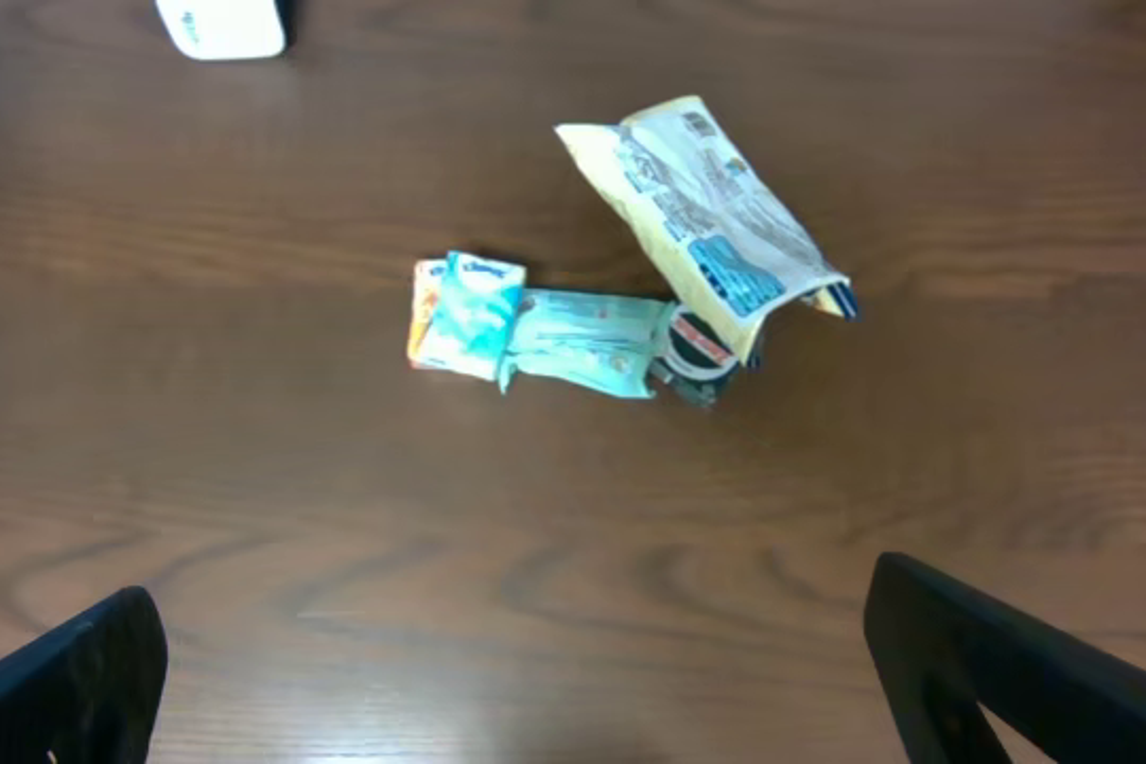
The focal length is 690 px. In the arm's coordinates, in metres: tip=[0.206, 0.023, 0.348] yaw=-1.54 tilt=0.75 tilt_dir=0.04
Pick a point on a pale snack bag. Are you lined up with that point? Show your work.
Pale snack bag: at (735, 253)
Going straight down, the gripper lands at: (501, 616)
Gap right in the picture ≈ 0.149 m
Gap up in the picture ≈ 0.222 m
Picture right, in the arm's axes = (cos(yaw), sin(yaw)) = (cos(-1.54), sin(-1.54)) = (0.031, -1.000)
Picture up, in the arm's axes = (-sin(yaw), cos(yaw)) = (1.000, 0.031)
Move = gap right × picture right + gap up × picture up = 0.149 × (0.031, -1.000) + 0.222 × (1.000, 0.031) = (0.227, -0.142) m
New position = tip + move = (0.206, 0.023) + (0.227, -0.142) = (0.433, -0.119) m
Length of the move = √(0.227² + (-0.142)²) = 0.268 m
Lined up (within 0.02 m)? 0.268 ≥ 0.02, so no
